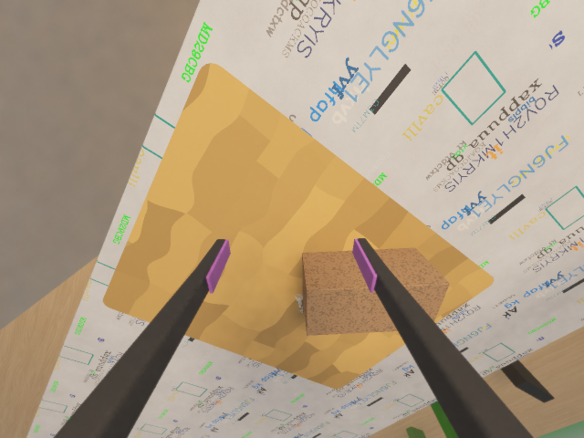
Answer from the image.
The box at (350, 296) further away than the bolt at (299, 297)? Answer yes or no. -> no
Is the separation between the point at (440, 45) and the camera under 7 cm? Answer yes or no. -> no
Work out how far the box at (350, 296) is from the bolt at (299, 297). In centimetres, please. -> About 9.3 cm apart.
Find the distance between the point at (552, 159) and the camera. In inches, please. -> About 8.4 in.
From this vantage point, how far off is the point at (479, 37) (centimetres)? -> Roughly 16.7 cm.
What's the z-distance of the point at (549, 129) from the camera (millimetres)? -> I'd say 200 mm.
